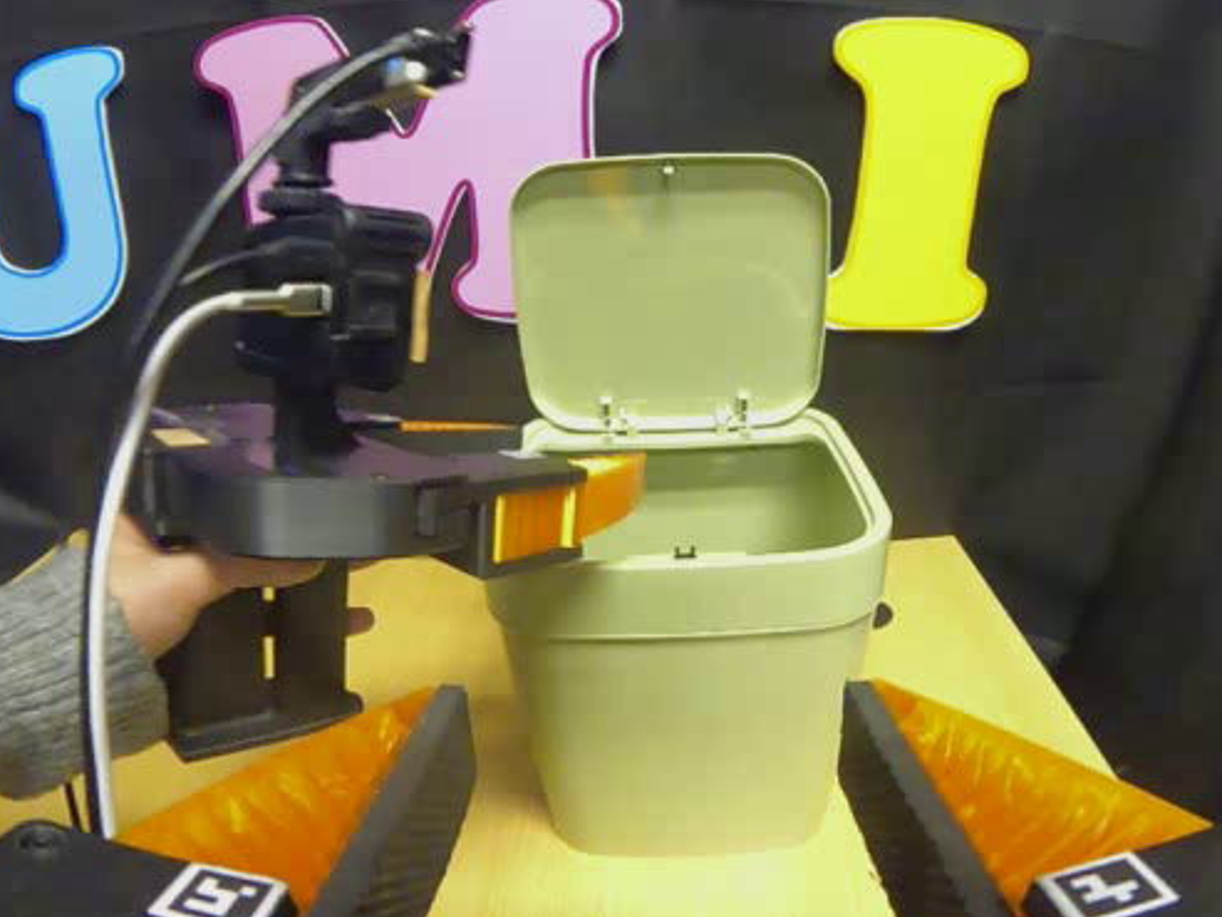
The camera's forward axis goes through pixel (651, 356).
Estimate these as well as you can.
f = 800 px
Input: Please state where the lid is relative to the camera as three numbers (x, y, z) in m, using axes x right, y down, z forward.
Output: 0.016, -0.081, 0.465
